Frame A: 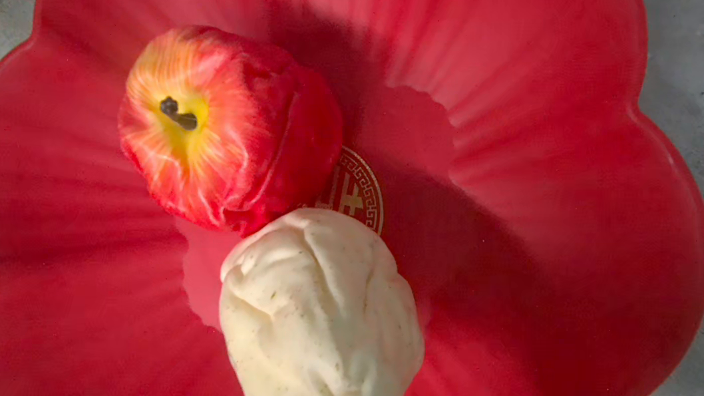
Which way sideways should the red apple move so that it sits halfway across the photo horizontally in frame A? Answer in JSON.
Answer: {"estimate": "right"}
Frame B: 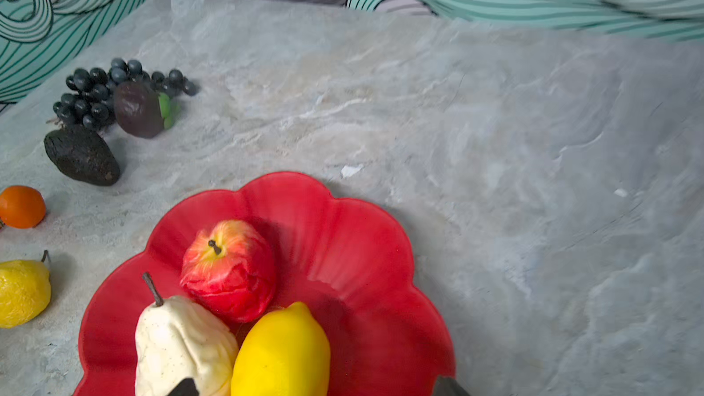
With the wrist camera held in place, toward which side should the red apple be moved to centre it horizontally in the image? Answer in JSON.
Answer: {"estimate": "right"}
